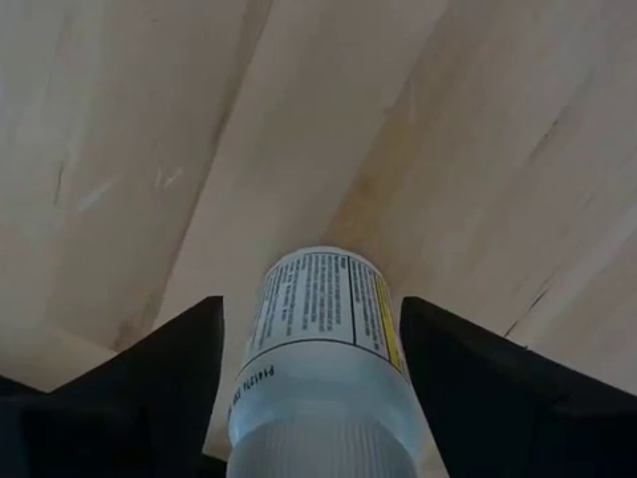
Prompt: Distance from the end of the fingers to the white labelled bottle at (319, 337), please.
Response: approx 0.5 cm

